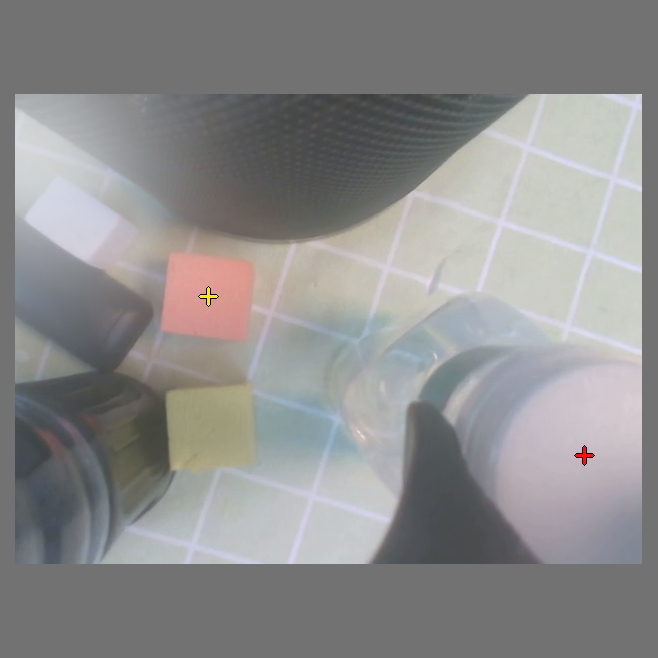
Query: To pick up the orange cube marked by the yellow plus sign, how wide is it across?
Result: About 3.8 centimetres
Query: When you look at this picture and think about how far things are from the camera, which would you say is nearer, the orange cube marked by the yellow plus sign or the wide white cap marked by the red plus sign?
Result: The wide white cap
